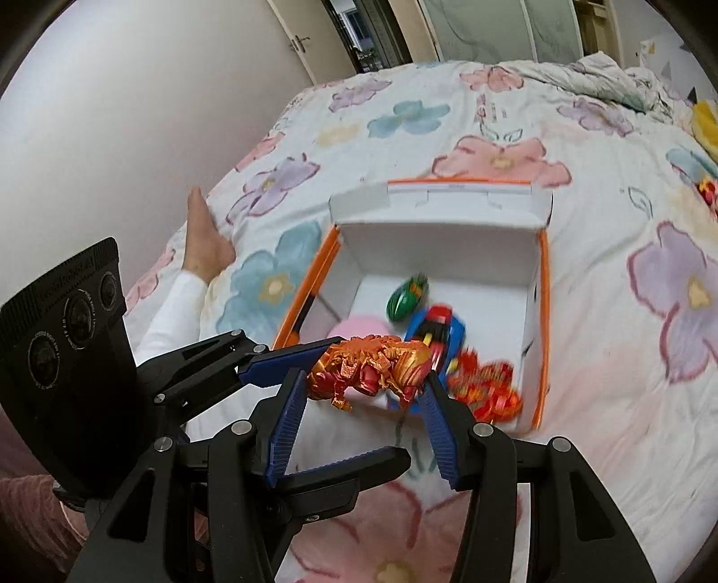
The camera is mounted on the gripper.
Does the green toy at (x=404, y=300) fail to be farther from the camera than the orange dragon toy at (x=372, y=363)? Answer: no
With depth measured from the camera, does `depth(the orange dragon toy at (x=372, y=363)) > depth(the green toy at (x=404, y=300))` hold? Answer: no
